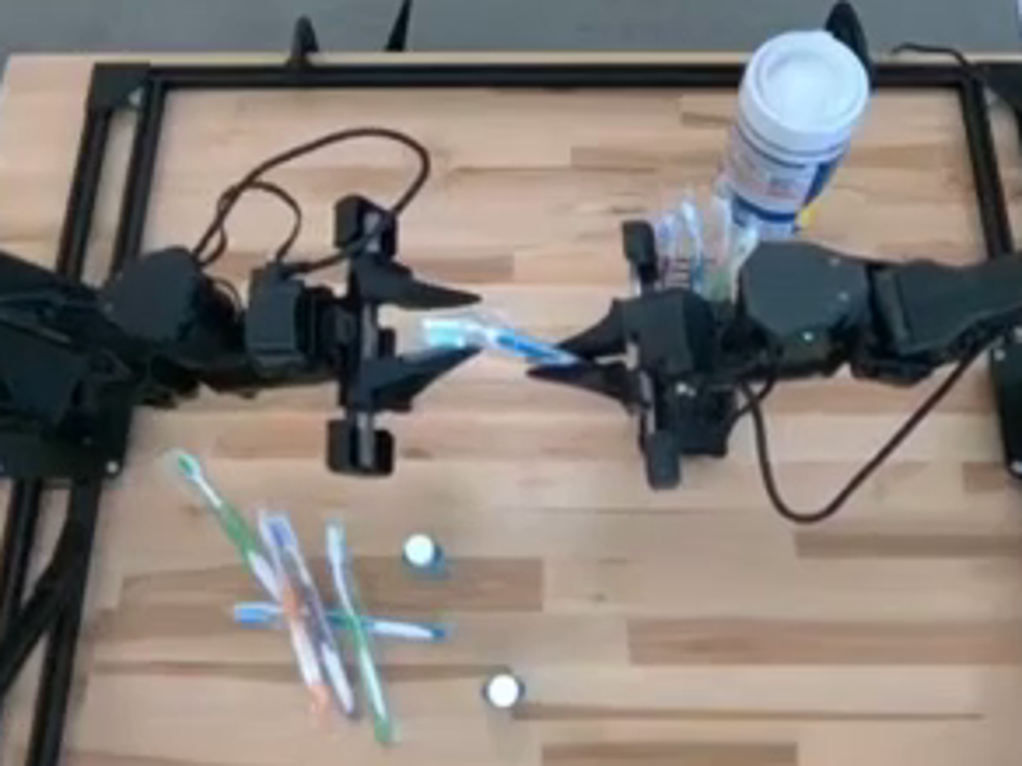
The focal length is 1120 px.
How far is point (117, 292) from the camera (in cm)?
71.0
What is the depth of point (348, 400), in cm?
70.9
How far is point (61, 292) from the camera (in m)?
0.744
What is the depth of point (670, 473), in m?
0.721
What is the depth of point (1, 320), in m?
0.734
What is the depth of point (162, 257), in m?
0.705
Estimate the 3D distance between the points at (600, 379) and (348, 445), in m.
0.178
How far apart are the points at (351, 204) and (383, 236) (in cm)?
5.7
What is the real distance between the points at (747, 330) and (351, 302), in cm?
26.2
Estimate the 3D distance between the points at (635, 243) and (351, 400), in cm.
21.9
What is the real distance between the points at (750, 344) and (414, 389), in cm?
22.5
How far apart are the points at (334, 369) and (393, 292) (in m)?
0.063
